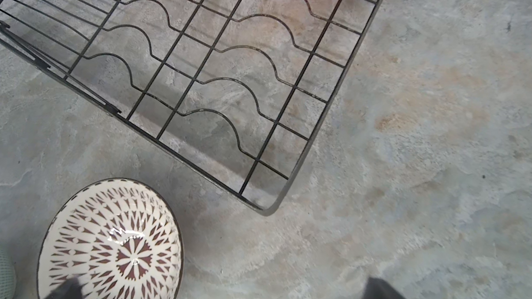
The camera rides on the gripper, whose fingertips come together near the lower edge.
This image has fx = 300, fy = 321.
fingertip plane to the white bowl near (116,263) = 11.9cm
left or right from the gripper to the white bowl near (116,263) = left
